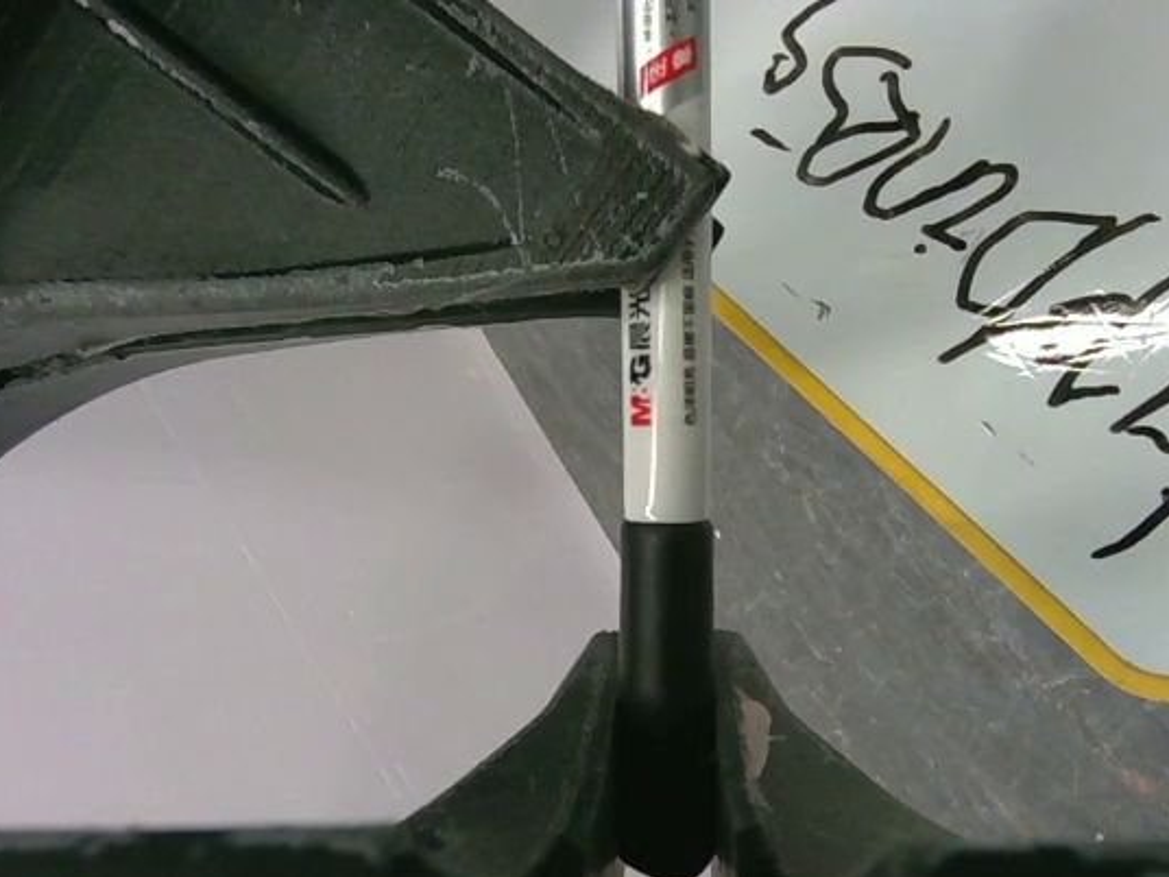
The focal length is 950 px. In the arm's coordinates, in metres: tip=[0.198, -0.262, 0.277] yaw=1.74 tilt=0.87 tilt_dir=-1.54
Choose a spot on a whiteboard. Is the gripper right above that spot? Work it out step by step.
Whiteboard: at (1152, 260)
Going straight down, the gripper lands at: (1134, 329)
Gap right in the image ≈ -0.005 m
Gap up in the image ≈ 0.012 m
Image right, in the arm's axes = (cos(yaw), sin(yaw)) = (cos(1.74), sin(1.74)) = (-0.168, 0.986)
Image up, in the arm's axes = (-sin(yaw), cos(yaw)) = (-0.986, -0.168)
Move = gap right × image right + gap up × image up = -0.005 × (-0.168, 0.986) + 0.012 × (-0.986, -0.168) = (-0.011, -0.007) m
New position = tip + move = (0.198, -0.262) + (-0.011, -0.007) = (0.187, -0.269) m
Length of the move = √((-0.011)² + (-0.007)²) = 0.013 m
Lined up (within 0.02 m)? 0.013 < 0.02, so yes
